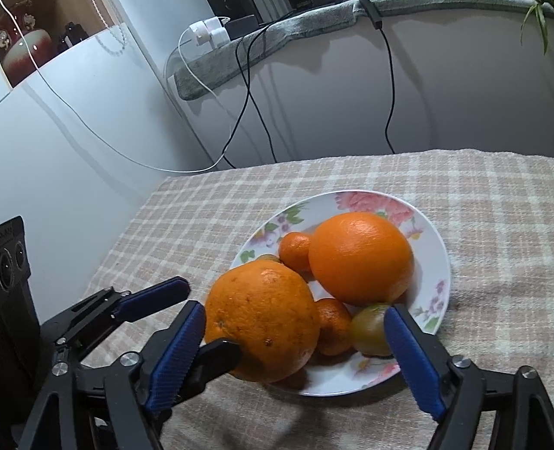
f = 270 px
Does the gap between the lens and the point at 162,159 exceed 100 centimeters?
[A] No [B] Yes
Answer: [A] No
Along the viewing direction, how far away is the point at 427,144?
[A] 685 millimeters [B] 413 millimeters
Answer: [B] 413 millimeters
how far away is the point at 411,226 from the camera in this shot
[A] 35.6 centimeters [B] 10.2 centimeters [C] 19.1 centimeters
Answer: [C] 19.1 centimeters
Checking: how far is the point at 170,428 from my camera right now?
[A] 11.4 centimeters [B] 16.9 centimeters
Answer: [B] 16.9 centimeters
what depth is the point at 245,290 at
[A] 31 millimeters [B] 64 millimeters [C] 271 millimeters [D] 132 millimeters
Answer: [D] 132 millimeters
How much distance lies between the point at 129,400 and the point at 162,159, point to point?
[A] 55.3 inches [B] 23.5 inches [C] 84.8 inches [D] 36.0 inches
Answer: [B] 23.5 inches
